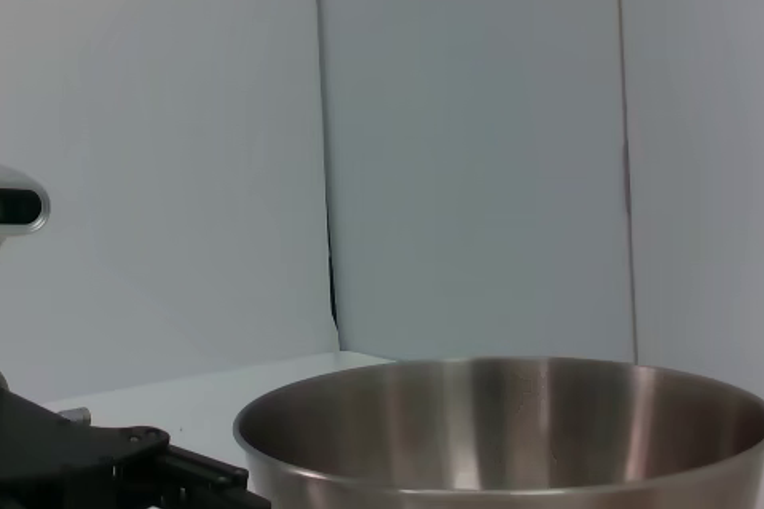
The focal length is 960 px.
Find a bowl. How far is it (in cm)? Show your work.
Position in the image: (514, 508)
Endpoints: (259, 489), (758, 489)
Span in pixels = 758 − 259 = 499 px
Physical span ≈ 18.3 cm
Depth = focal length × physical span / span in pixels = 960 × 18.3 / 499 = 35.2 cm
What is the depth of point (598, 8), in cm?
71.7
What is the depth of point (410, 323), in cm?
95.6
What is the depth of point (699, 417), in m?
0.426
